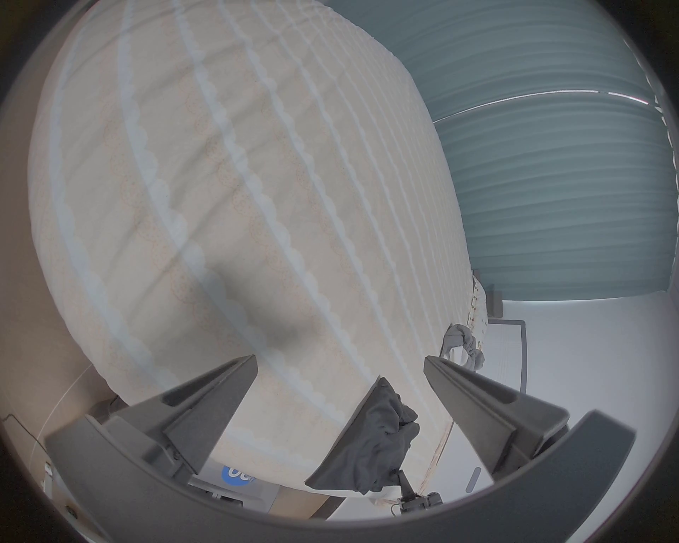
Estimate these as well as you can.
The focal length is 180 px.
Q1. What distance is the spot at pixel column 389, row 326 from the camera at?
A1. 305 millimeters

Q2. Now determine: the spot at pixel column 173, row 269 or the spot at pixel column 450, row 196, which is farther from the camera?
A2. the spot at pixel column 450, row 196

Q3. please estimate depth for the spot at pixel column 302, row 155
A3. 189 millimeters

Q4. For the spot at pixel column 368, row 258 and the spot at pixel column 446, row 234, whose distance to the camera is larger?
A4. the spot at pixel column 446, row 234

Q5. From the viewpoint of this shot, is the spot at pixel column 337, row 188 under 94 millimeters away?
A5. nope

